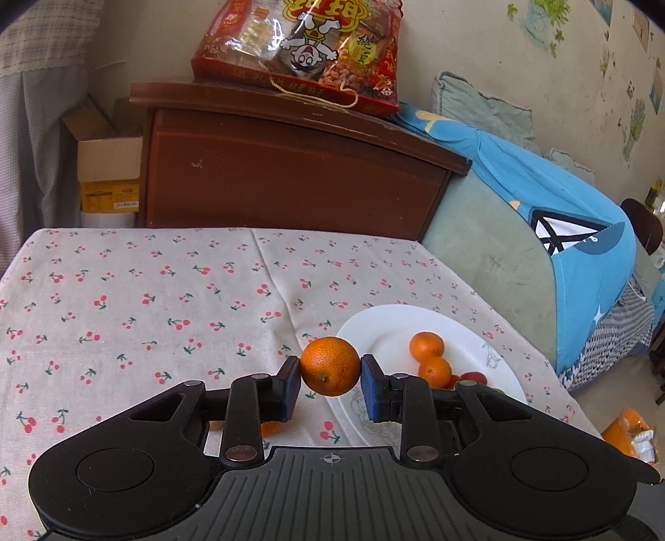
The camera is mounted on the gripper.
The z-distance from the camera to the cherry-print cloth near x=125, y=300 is 22.4 cm.
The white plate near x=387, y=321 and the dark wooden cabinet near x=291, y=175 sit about 21.6 cm from each other.
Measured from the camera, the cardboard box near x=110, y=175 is 37.4 cm away.
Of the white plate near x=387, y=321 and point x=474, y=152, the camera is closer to the white plate near x=387, y=321.
